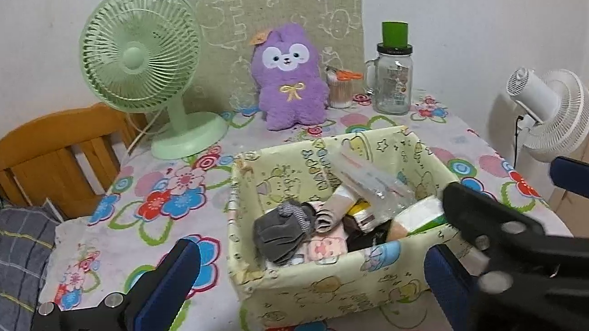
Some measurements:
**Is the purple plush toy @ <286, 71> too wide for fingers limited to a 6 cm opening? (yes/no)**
yes

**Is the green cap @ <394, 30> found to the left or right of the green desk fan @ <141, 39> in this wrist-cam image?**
right

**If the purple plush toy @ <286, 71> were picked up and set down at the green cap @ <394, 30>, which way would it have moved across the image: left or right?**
right

